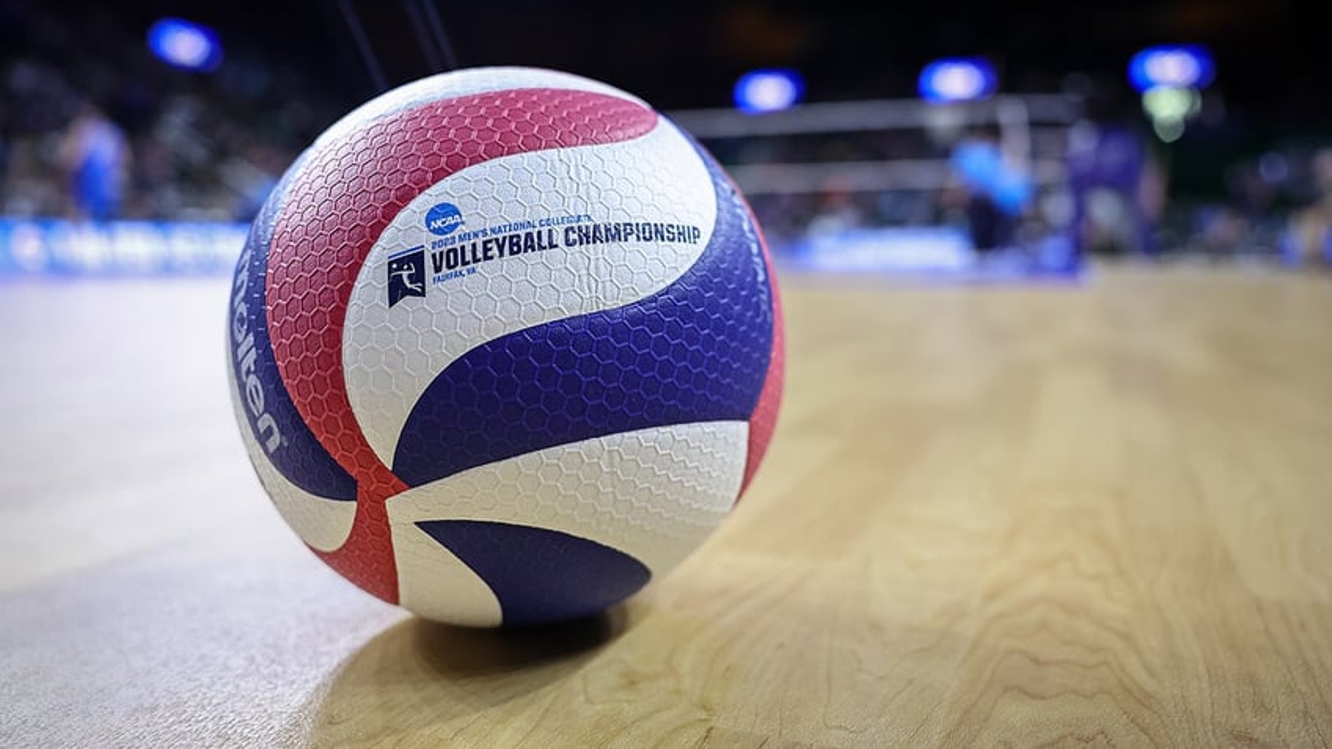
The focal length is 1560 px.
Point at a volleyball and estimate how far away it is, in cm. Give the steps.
Position in the image: (504, 346)
Opposite edges: (443, 619), (566, 73)
Span in the image = √((566 - 443)² + (619 - 73)²) = 560 px
True span ≈ 21.0 cm
Distance from the camera = focal length × true span / span in the image = 1560 × 21.0 / 560 = 58.5 cm
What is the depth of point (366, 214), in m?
0.575
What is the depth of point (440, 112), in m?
0.604
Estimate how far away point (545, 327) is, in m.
0.562
